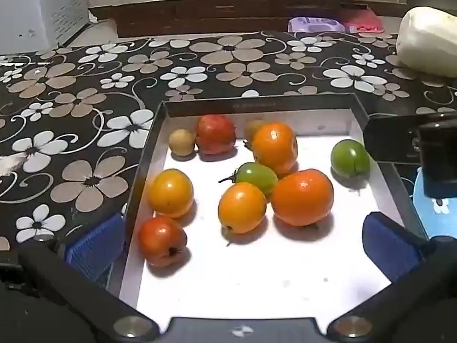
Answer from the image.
In the camera image, which way should you not move to go from the pale napa cabbage toward the red fruit at pixel <215, 133>, left or right?
right
If the pale napa cabbage and the red fruit at pixel <215, 133> were accidentally swapped, on which side of the red fruit at pixel <215, 133> would the pale napa cabbage then be, left or right?
left
Cutting away the image from the bottom up, is the pale napa cabbage gone before the red fruit at pixel <215, 133>?
no
To drag a selection box from the center of the red fruit at pixel <215, 133> to the center of the pale napa cabbage in top-origin pixel coordinates, would the y displacement be negative or positive?
negative
